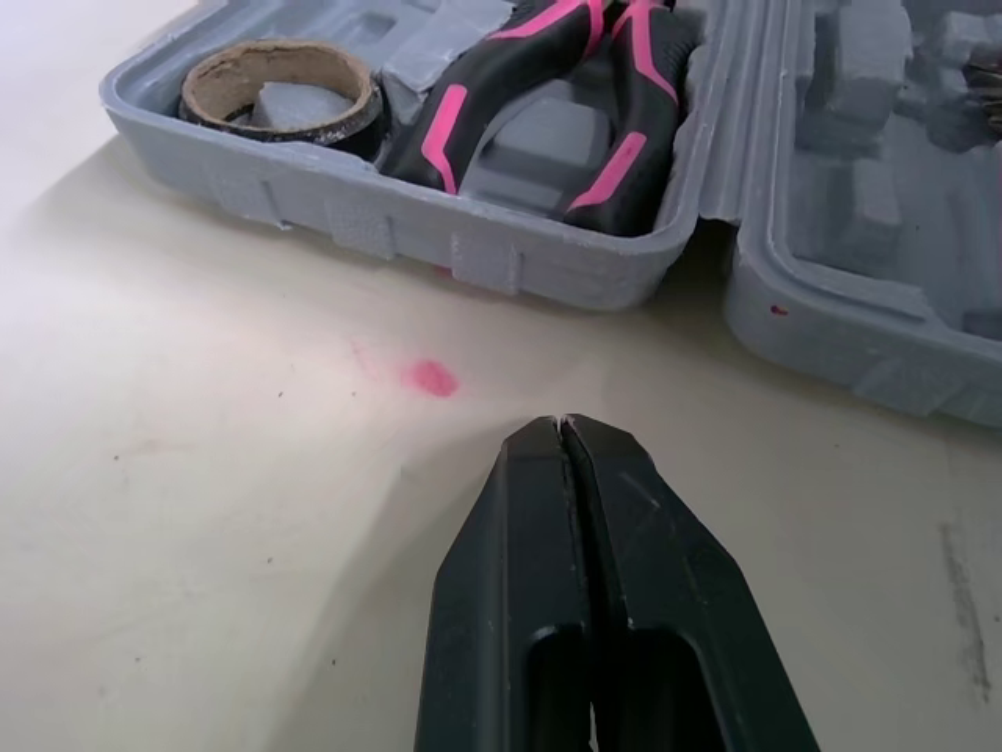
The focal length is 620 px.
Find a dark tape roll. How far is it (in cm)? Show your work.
Position in the image: (221, 90)
Edge pixels: (189, 76), (382, 106)
Apparent size = sqrt((382 - 189)^2 + (106 - 76)^2) = 195 px
Actual size ≈ 4.0 cm
Distance = focal length * actual size / apparent size = 620 * 4.0 / 195 = 12.7 cm
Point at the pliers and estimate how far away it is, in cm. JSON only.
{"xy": [548, 35], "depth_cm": 15.0}
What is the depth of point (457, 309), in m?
0.117
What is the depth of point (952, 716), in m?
0.080
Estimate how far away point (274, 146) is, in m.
0.111
